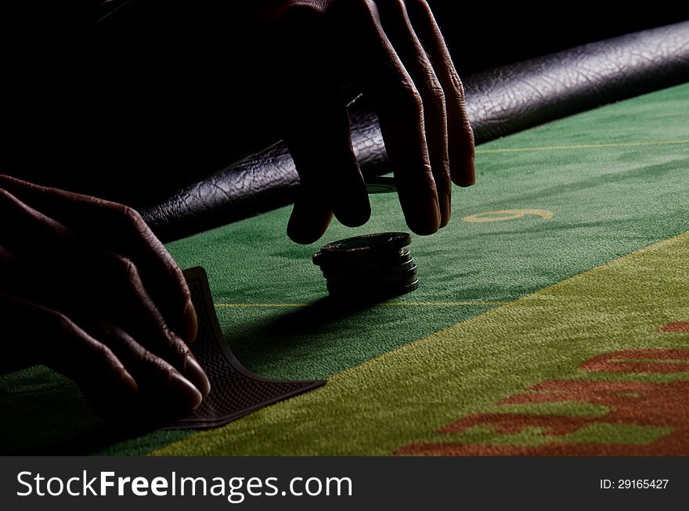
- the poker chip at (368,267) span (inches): 1.7
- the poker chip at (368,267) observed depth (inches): 23.3
